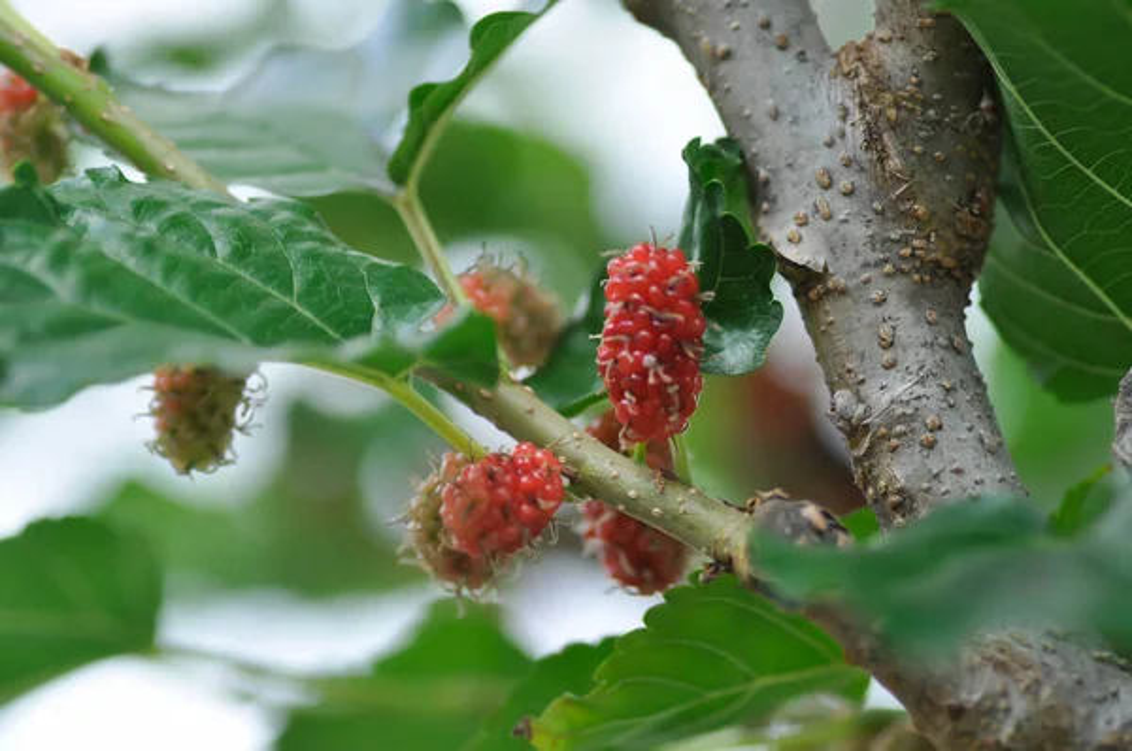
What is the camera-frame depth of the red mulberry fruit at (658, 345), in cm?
72.1
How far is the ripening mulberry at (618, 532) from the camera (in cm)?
75.8
